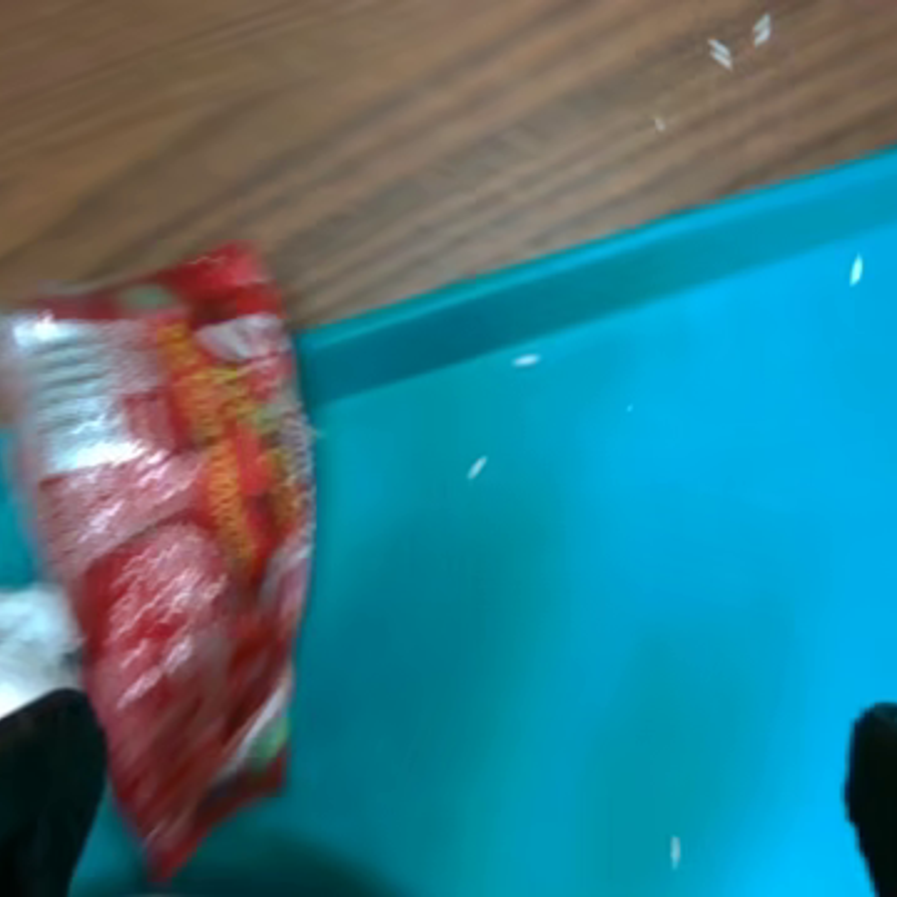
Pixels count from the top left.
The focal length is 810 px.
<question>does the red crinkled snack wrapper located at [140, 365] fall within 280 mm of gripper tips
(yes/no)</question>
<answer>Yes.</answer>
